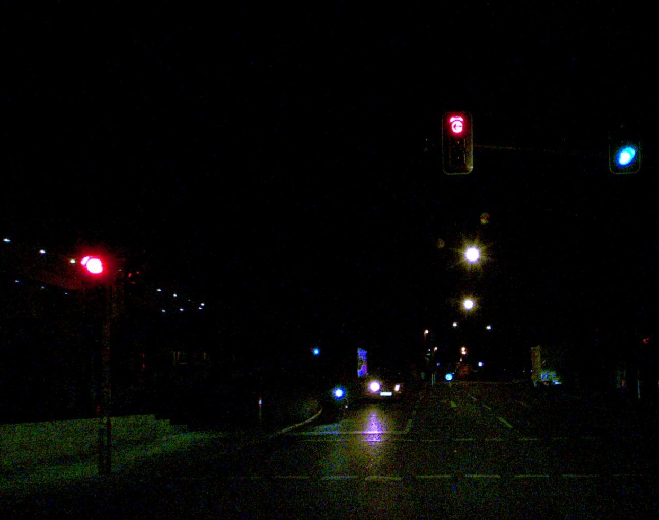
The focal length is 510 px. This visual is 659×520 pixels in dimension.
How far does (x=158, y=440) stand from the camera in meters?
11.4

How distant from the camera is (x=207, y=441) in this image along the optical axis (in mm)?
11155

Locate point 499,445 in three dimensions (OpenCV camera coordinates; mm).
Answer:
(3291, 3542, 9357)

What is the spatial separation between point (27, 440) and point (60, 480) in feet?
5.03

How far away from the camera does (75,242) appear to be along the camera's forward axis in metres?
10.5

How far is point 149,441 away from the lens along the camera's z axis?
11.4 m

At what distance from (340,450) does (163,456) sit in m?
3.05

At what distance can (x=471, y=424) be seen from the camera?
1315 cm

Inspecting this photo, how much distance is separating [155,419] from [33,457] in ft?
10.7

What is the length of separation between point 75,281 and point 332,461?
17.9 feet

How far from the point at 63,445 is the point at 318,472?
14.8 feet

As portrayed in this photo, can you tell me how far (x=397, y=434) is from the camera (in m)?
11.6

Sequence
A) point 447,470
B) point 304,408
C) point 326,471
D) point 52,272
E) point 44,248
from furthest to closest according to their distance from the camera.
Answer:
point 304,408, point 52,272, point 44,248, point 326,471, point 447,470

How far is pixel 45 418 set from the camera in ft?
30.3

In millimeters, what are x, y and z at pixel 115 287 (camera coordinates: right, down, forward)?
(-3134, 492, 8943)

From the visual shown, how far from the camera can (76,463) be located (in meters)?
9.12

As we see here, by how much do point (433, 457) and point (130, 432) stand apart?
20.7 ft

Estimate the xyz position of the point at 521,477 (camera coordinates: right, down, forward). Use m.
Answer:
(2.57, 2.90, 6.33)

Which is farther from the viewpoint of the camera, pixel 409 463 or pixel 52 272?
pixel 52 272

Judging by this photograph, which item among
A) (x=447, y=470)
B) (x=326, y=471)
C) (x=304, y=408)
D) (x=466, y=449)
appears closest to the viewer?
(x=447, y=470)

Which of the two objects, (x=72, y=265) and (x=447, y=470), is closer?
(x=447, y=470)

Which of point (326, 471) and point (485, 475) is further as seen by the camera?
point (326, 471)

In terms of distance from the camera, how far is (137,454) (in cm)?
975
